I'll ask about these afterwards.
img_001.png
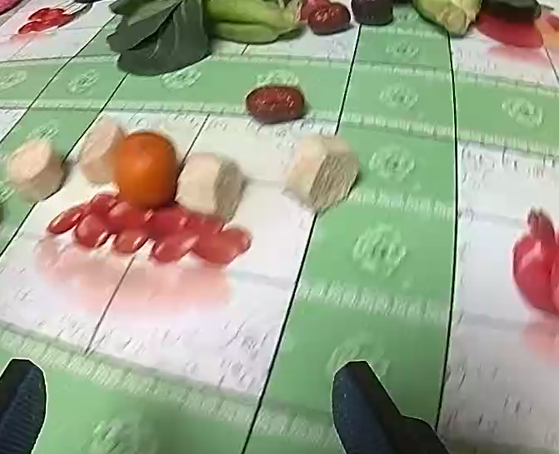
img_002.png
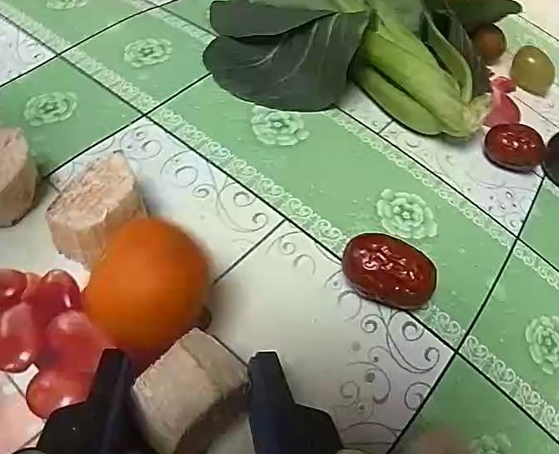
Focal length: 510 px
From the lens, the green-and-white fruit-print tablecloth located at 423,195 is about 184 mm away.
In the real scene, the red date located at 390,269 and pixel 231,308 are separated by 46 mm, point to point.
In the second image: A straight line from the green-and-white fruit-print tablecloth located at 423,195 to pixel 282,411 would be 112 mm long.
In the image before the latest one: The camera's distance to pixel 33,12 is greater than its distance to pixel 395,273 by 225 mm.
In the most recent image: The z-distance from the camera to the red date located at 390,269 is 143 mm.
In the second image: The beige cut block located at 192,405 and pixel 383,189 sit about 109 mm from each other.
